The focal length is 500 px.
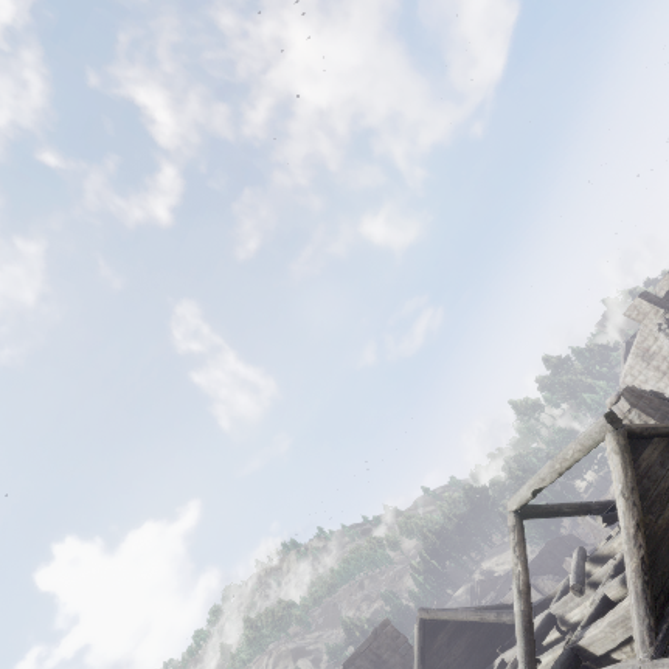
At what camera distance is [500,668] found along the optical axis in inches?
722

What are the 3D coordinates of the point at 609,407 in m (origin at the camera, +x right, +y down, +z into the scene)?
(9.58, 2.75, 18.77)

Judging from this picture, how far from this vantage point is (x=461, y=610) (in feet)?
68.2

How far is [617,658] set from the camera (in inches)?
467

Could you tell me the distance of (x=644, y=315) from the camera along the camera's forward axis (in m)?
30.2

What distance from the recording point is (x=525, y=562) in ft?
47.0

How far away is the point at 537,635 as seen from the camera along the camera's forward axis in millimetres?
17675

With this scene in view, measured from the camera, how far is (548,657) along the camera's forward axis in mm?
13543

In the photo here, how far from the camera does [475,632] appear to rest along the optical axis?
71.0ft

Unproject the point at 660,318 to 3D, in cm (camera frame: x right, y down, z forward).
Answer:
(1741, -59, 2941)

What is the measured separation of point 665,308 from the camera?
2974 cm

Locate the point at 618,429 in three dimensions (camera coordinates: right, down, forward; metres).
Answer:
(6.42, 2.28, 12.14)

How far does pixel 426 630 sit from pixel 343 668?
8.98 metres

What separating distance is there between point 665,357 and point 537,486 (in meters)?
20.8
